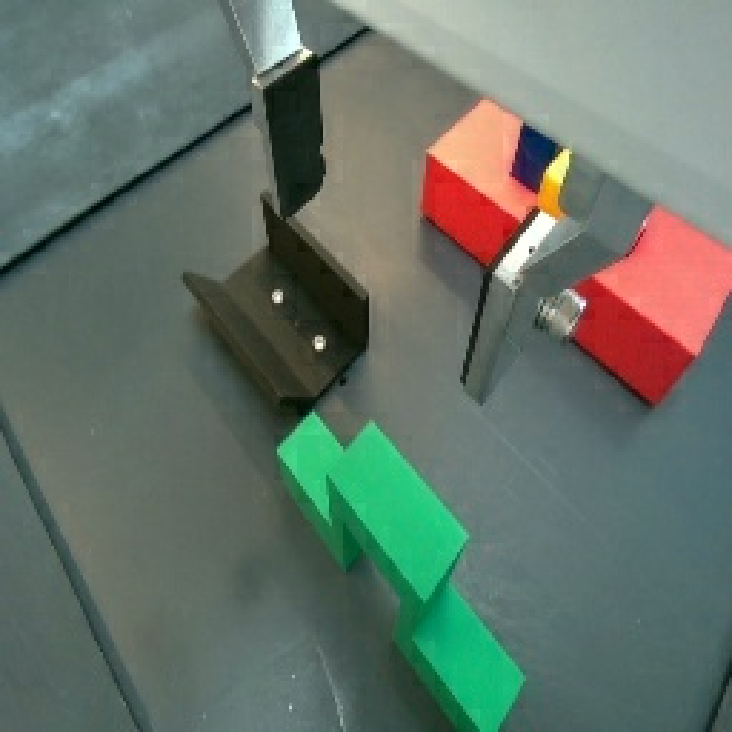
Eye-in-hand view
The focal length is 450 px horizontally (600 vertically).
[request] For this image, determine the depth of the surface at [590, 639]. A rough figure will do.
[reply] roughly 267 millimeters
[request] distance from camera to the surface at [313, 481]? A rough figure will do.
[reply] roughly 264 millimeters
[request] How much more depth does the surface at [498, 167] have than the surface at [573, 501]? A rough figure will do.
[reply] roughly 69 millimeters
[request] I want to know how far the surface at [679, 438] is from the camera. A rough figure will do.
[reply] roughly 324 millimeters
[request] Please tell me the depth of the surface at [679, 281] as seen from the camera. A rough figure will do.
[reply] roughly 318 millimeters
[request] Let me know whether the surface at [107, 547] is farther from the camera than 550 millimeters. True or false?
[reply] false
[request] Please determine how far apart the surface at [679, 281] and the surface at [590, 639] are. A rough figure will do.
[reply] roughly 199 millimeters
